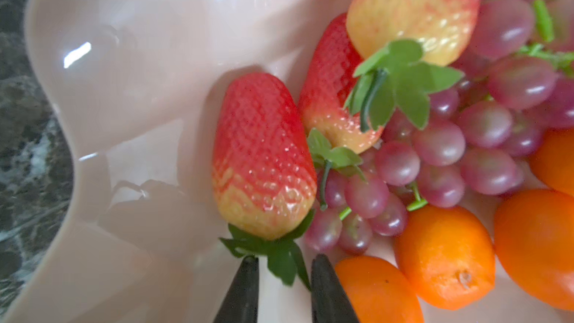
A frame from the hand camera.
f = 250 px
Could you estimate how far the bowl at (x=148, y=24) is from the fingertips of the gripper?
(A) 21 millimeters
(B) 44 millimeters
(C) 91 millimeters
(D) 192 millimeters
(C) 91 millimeters
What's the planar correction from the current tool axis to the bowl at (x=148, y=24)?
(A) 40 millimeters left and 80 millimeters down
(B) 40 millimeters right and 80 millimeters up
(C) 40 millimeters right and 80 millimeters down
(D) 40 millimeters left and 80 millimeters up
(D) 40 millimeters left and 80 millimeters up
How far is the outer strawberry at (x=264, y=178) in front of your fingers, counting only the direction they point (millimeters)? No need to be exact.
9 millimeters
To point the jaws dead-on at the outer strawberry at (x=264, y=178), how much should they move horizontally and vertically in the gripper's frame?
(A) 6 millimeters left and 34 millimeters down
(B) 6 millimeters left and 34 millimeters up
(B) 6 millimeters left and 34 millimeters up
